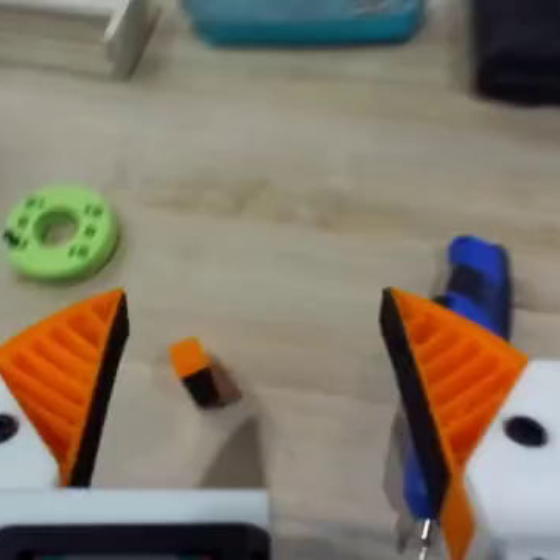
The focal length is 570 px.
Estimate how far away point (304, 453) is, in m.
0.390
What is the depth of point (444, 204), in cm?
47.4
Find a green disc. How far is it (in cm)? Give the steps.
Position in the image: (63, 227)
Edge pixels: (3, 232), (119, 232)
Span in the image = 119 - 3 = 116 px
True span ≈ 9.0 cm
Depth = focal length * true span / span in the image = 570 * 9.0 / 116 = 44.2 cm
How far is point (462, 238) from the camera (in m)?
0.425
